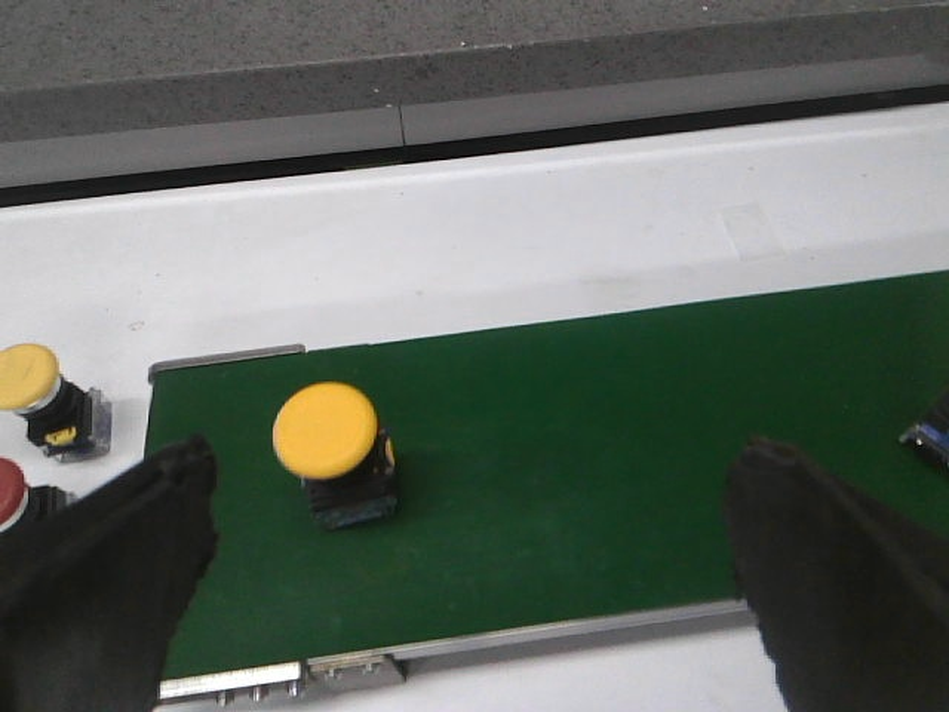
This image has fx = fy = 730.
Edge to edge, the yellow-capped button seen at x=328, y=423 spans 40 millimeters.
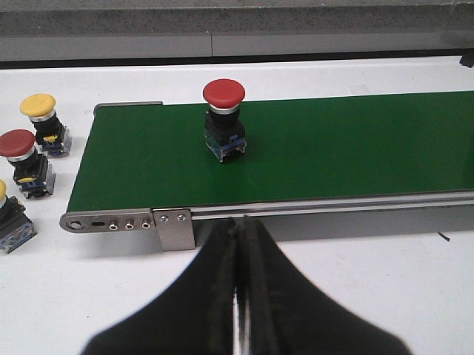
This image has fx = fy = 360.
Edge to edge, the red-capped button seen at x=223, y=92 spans 37 millimeters.
